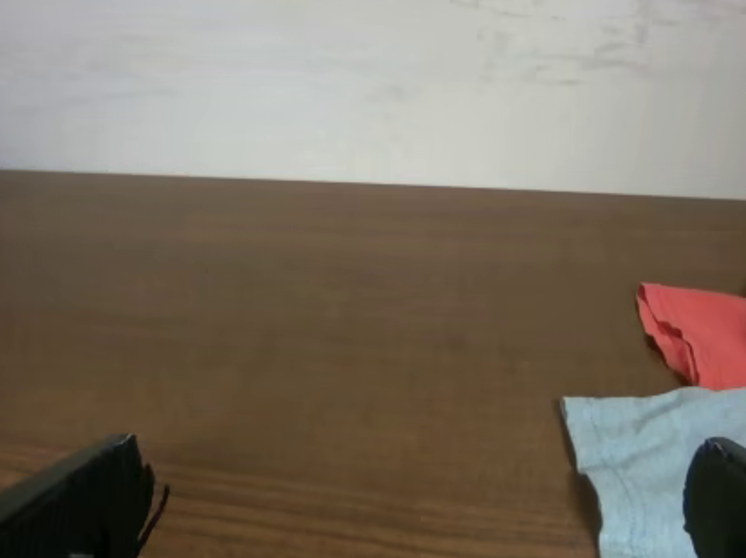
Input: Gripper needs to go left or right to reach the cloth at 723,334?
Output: Right.
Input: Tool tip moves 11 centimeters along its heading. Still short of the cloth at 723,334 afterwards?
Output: yes
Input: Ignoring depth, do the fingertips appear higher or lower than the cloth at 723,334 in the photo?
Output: Lower.
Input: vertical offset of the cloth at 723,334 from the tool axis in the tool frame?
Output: Down by 14.1 centimeters.
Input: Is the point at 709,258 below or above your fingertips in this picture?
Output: Above.
